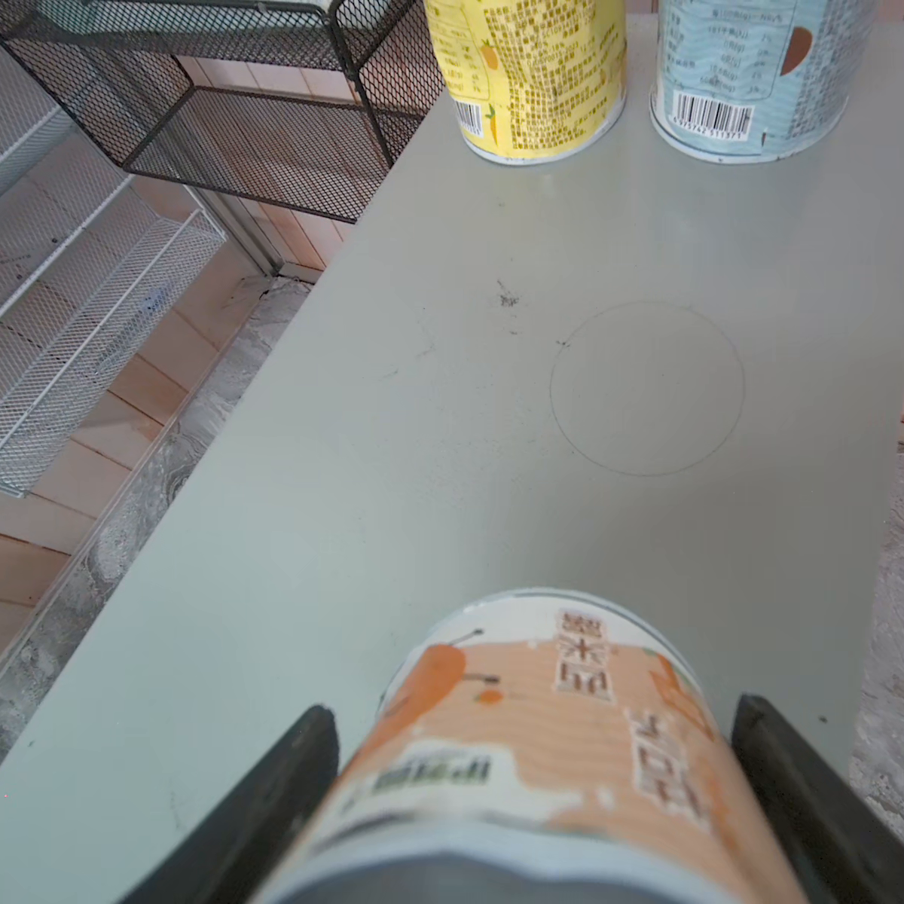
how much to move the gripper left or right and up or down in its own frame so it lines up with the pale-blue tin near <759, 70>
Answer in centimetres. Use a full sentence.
In the gripper's own frame, pointing the fingers straight at the pale-blue tin near <759, 70> calls for a shift of 7.9 centimetres right and 11.5 centimetres up.
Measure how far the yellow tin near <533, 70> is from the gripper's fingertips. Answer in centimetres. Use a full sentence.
From the fingertips, the distance to the yellow tin near <533, 70> comes to 19.5 centimetres.
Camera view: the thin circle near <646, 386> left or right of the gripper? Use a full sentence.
To grasp the thin circle near <646, 386>, the jaws have to slide right.
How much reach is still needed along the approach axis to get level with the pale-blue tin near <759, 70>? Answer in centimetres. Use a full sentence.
The approach depth from the fingertips to the pale-blue tin near <759, 70> is about 13.5 centimetres.
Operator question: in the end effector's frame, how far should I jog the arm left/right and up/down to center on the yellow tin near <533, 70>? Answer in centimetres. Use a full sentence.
The in-plane displacement from the gripper axis to the yellow tin near <533, 70> amounts to 0.6 centimetres right and 11.8 centimetres up.
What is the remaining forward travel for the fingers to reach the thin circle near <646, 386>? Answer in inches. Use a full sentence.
Looking down the gripper's axis, the fingertips are behind the thin circle near <646, 386> by 3.5 inches.
